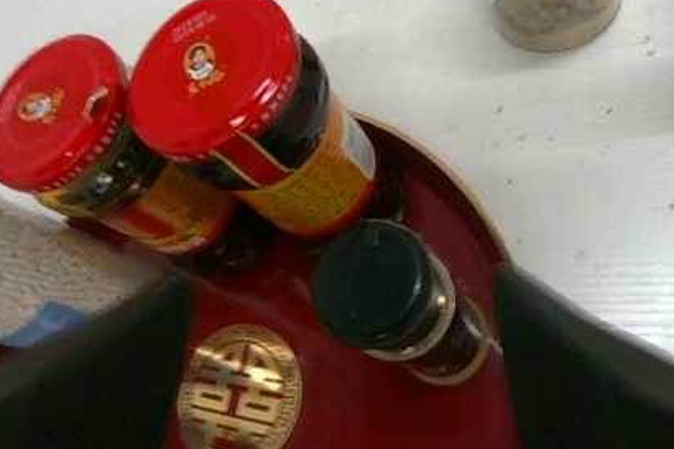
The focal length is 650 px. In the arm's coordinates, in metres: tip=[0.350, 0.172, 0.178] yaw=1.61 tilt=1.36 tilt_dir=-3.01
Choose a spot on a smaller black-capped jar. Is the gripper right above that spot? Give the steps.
Smaller black-capped jar: at (387, 301)
Spot straight below the gripper: (413, 334)
Offset right in the picture ≈ -0.007 m
Offset up in the picture ≈ 0.009 m
Picture right, in the arm's axes = (cos(yaw), sin(yaw)) = (cos(1.61), sin(1.61)) = (-0.039, 0.999)
Picture up, in the arm's axes = (-sin(yaw), cos(yaw)) = (-0.999, -0.039)
Move = offset right × picture right + offset up × picture up = -0.007 × (-0.039, 0.999) + 0.009 × (-0.999, -0.039) = (-0.009, -0.007) m
Goal = tip + move = (0.350, 0.172) + (-0.009, -0.007) = (0.341, 0.165) m
Distance to move = √((-0.009)² + (-0.007)²) = 0.011 m
Lined up (within 0.02 m)? 0.011 < 0.02, so yes
